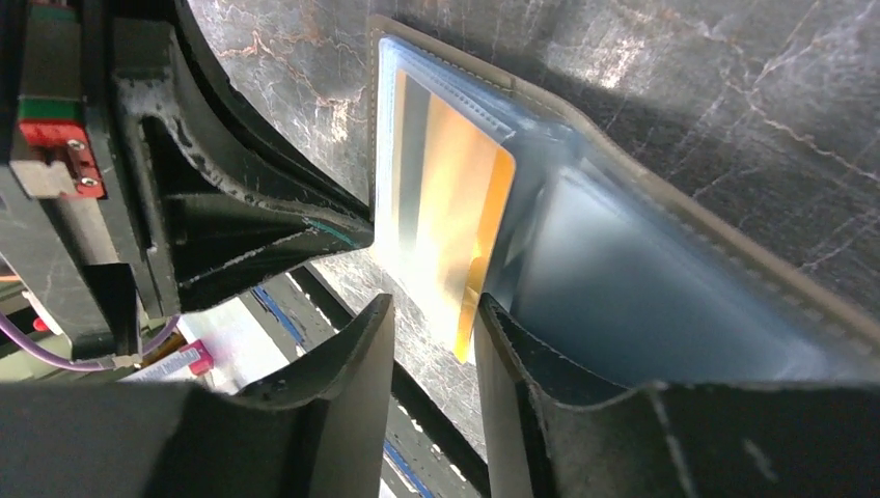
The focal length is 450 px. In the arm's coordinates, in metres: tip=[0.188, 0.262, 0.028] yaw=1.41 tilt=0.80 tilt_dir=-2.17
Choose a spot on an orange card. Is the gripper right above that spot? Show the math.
Orange card: pixel (446, 197)
Spot straight below the gripper: (449, 292)
Offset right in the picture ≈ -0.002 m
Offset up in the picture ≈ 0.035 m
Picture right, in the arm's axes = (cos(yaw), sin(yaw)) = (cos(1.41), sin(1.41)) = (0.160, 0.987)
Picture up, in the arm's axes = (-sin(yaw), cos(yaw)) = (-0.987, 0.160)
Move = offset right * picture right + offset up * picture up = -0.002 * (0.160, 0.987) + 0.035 * (-0.987, 0.160) = (-0.035, 0.004) m
New position = tip + move = (0.188, 0.262) + (-0.035, 0.004) = (0.153, 0.266) m
Distance to move = sqrt((-0.035)^2 + 0.004^2) = 0.035 m
Lined up (within 0.02 m)? 0.035 >= 0.02, so no
